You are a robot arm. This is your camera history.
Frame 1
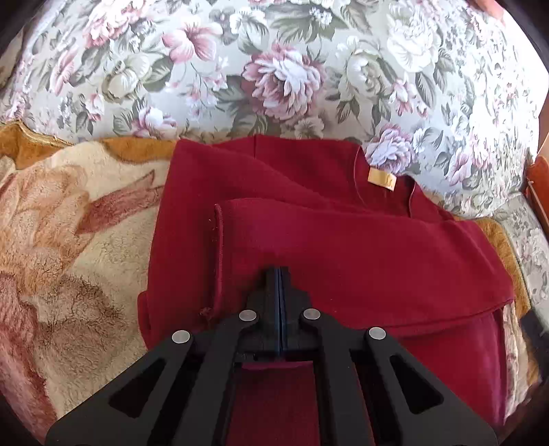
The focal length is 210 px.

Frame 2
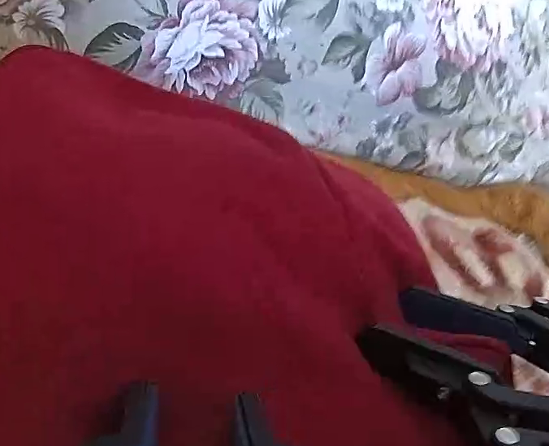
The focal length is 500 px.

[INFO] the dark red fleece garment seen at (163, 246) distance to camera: 0.139m
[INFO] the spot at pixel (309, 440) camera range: 0.134m
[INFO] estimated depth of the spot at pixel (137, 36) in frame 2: 0.297m
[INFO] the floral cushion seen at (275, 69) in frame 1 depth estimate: 0.168m
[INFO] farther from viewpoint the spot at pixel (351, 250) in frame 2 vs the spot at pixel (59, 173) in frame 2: The spot at pixel (351, 250) in frame 2
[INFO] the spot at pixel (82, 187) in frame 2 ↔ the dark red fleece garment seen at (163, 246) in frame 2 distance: 0.031m
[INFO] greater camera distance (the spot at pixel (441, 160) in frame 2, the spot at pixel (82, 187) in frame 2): The spot at pixel (441, 160) in frame 2
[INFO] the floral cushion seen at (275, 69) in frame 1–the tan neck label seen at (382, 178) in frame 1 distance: 0.175m
